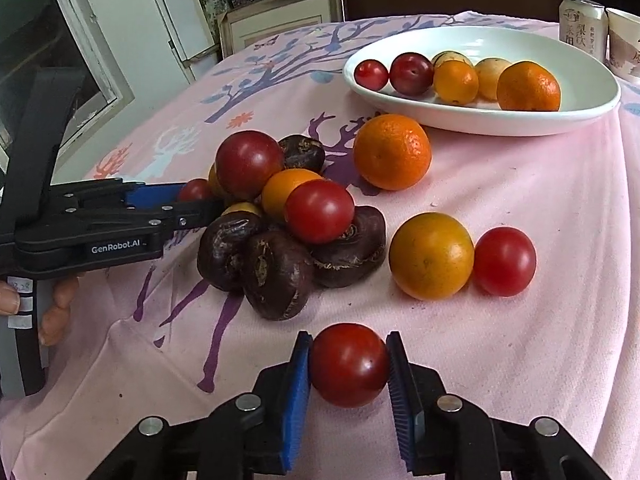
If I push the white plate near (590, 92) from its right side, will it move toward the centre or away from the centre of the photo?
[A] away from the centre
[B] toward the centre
B
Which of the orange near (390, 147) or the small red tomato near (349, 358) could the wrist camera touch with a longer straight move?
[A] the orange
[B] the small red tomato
A
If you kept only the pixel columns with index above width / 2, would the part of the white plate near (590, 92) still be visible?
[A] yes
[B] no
A
